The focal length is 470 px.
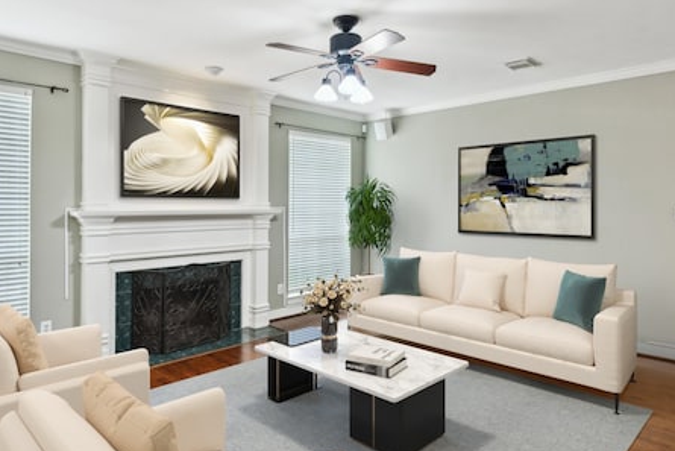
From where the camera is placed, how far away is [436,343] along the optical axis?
420 cm

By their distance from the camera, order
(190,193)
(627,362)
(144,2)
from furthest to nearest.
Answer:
(190,193)
(627,362)
(144,2)

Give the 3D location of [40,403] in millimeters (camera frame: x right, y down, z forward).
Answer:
(-926, 549, 1440)

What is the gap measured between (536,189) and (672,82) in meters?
1.50

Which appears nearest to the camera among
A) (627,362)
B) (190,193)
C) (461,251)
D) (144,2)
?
(144,2)

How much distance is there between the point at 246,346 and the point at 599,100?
14.0ft

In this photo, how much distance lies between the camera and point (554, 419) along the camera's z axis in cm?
323

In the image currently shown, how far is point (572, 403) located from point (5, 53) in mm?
5029

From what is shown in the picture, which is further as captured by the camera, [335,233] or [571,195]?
[335,233]

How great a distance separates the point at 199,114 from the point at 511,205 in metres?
3.52

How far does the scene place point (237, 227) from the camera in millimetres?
5014

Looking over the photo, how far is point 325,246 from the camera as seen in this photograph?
6203mm

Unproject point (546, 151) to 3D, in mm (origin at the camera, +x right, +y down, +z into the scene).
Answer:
(2202, -797, 5016)

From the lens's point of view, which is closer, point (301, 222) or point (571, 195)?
point (571, 195)

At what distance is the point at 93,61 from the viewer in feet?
12.5

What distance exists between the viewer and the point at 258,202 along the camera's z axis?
205 inches

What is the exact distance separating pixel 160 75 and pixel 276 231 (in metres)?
2.18

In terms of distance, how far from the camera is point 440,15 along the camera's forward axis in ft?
10.2

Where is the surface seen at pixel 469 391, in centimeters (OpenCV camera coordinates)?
(98, 123, 364)

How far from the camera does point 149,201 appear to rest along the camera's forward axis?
434cm

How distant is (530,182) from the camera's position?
515cm

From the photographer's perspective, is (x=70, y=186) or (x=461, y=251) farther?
(x=461, y=251)

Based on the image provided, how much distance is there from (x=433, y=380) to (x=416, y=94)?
3.62 metres
